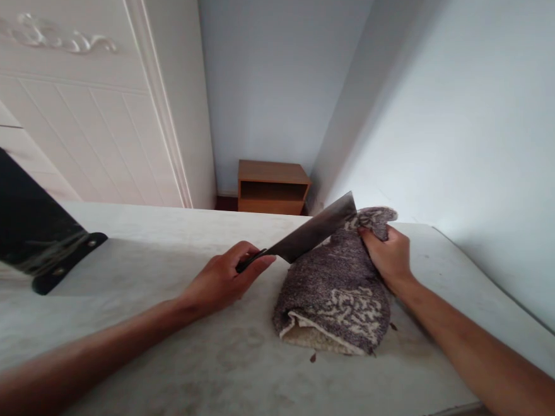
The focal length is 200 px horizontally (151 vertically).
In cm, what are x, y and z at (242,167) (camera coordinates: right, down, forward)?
(-24.4, -37.9, 143.5)

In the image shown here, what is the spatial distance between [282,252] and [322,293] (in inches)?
3.60

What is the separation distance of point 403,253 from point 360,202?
638 millimetres

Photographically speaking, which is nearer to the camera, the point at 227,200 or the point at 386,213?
the point at 386,213

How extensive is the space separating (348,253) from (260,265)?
0.138 meters

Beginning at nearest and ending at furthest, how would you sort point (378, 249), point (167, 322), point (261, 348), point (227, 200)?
point (167, 322)
point (261, 348)
point (378, 249)
point (227, 200)

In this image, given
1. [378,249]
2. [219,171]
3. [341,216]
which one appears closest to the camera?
[378,249]

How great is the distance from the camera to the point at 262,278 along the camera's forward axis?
0.308 m

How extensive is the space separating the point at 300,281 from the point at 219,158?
149.9cm

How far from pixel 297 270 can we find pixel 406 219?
19.90 inches

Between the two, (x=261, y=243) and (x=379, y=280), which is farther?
(x=261, y=243)

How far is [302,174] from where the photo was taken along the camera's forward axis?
57.04 inches

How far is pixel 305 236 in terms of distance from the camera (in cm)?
30.7

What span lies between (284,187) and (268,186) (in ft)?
0.353

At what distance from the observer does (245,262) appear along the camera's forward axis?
274mm

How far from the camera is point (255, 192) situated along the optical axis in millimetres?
1364

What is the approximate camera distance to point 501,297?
1.046 feet

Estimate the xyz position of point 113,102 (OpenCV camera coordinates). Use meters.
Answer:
(-0.524, -0.447, 0.681)

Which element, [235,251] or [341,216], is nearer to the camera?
[235,251]

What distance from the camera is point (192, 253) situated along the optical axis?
0.337 metres

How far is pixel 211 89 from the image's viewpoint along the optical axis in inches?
47.10

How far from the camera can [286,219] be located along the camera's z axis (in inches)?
17.31

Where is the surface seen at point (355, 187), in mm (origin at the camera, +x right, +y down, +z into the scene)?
(372, -127, 917)
